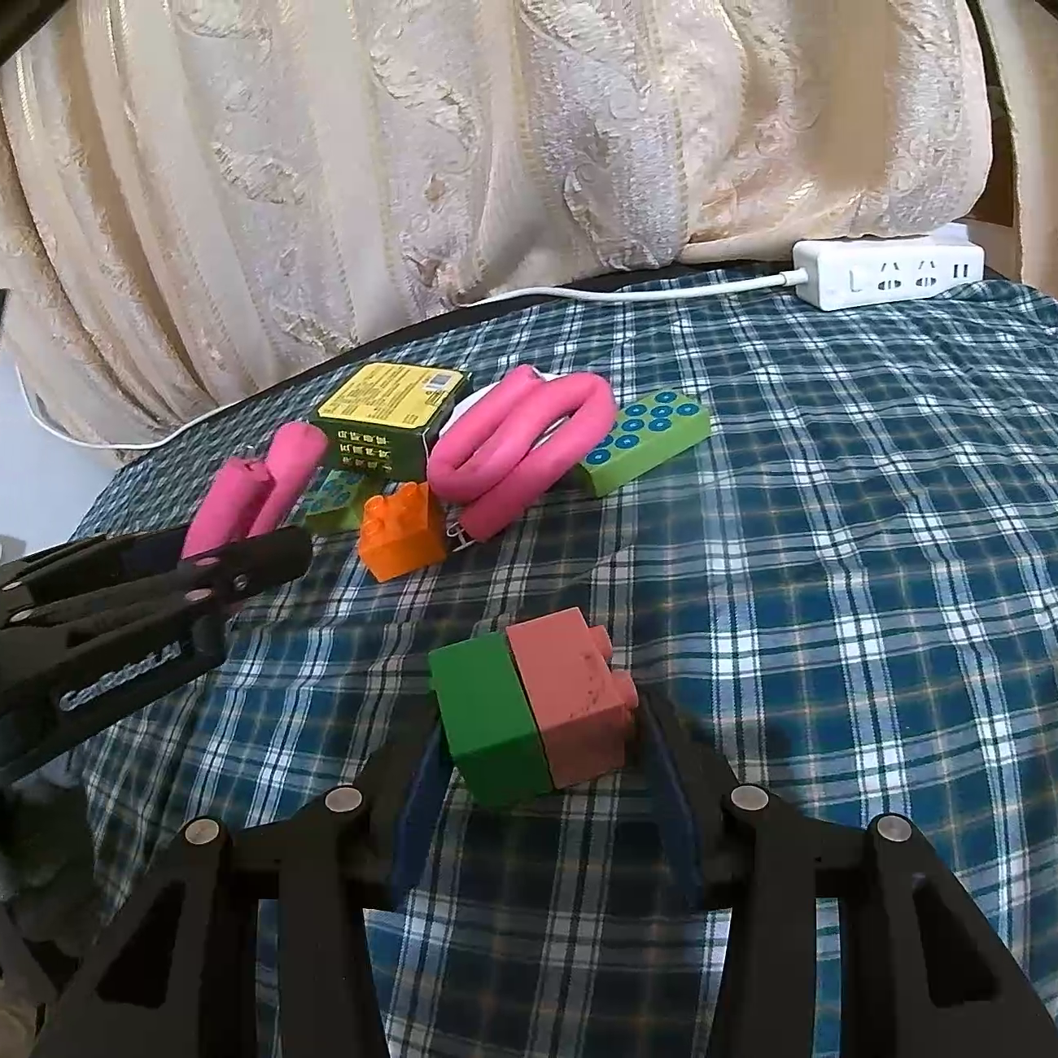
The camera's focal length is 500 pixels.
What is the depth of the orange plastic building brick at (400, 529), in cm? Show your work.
Actual size ≈ 3.6 cm
Edges: (358, 545), (442, 515)
Apparent size = sqrt((442 - 358)^2 + (545 - 515)^2) = 89 px
Depth = focal length * actual size / apparent size = 500 * 3.6 / 89 = 20.2 cm
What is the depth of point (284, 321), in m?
0.420
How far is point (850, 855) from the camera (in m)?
0.063
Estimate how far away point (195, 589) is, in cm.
10.0
